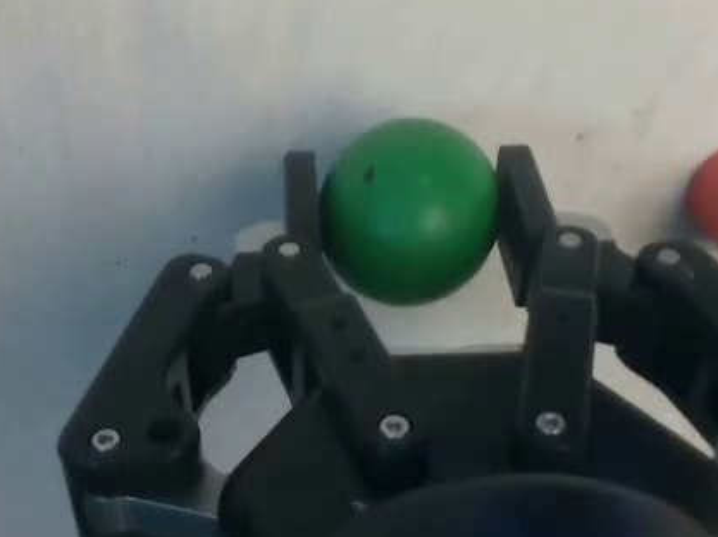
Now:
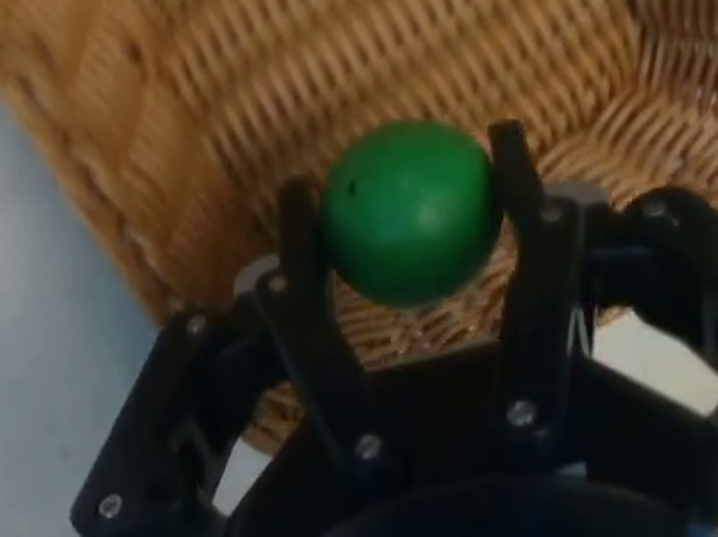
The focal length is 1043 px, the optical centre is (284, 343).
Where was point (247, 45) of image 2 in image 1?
out of view
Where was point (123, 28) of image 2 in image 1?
out of view
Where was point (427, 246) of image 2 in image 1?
moved
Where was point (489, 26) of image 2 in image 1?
out of view
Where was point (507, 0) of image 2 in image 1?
out of view
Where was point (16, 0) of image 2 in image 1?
out of view
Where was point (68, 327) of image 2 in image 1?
out of view
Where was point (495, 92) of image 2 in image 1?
out of view
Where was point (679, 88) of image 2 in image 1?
out of view
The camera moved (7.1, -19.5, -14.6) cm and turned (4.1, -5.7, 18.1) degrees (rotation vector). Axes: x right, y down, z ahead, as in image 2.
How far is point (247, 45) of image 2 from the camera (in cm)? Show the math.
Match in image 1: out of view, so can't triangulate
Depth by eye ≈ 29.9 cm
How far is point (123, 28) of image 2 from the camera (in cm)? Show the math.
Match in image 1: out of view, so can't triangulate
Depth by eye ≈ 28.7 cm
